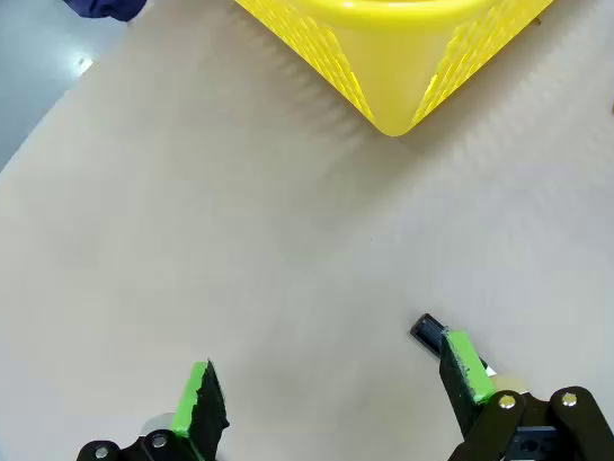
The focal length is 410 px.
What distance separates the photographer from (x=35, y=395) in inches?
11.00

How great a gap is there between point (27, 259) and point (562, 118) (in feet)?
1.41

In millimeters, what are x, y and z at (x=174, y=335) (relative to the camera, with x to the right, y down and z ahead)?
(-90, 72, 262)

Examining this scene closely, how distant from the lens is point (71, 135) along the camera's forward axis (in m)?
0.30

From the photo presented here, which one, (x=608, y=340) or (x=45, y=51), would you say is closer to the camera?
(x=608, y=340)

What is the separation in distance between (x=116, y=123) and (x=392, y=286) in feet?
0.78

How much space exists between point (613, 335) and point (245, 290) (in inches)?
9.80

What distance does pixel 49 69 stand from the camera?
1446 mm

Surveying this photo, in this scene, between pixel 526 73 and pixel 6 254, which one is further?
pixel 6 254

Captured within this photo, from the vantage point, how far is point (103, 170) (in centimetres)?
28.8

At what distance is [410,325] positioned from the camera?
0.24 metres

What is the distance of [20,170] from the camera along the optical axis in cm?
30.7

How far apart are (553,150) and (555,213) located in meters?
0.04

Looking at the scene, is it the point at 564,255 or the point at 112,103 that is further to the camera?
the point at 112,103

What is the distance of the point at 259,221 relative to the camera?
0.26 metres

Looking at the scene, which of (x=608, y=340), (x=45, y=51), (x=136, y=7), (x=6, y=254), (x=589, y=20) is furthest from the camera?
(x=45, y=51)

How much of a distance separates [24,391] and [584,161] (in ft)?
1.57

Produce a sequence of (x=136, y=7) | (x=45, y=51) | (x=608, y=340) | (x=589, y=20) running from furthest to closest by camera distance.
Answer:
(x=45, y=51) → (x=136, y=7) → (x=589, y=20) → (x=608, y=340)

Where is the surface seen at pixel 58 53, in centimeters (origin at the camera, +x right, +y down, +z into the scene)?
(-109.5, -77.6, 144.9)

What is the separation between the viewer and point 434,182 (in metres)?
0.24

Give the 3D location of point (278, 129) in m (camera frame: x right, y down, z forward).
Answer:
(-0.019, -0.067, 0.266)

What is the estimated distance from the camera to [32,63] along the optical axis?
1479 millimetres

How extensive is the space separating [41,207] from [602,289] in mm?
430
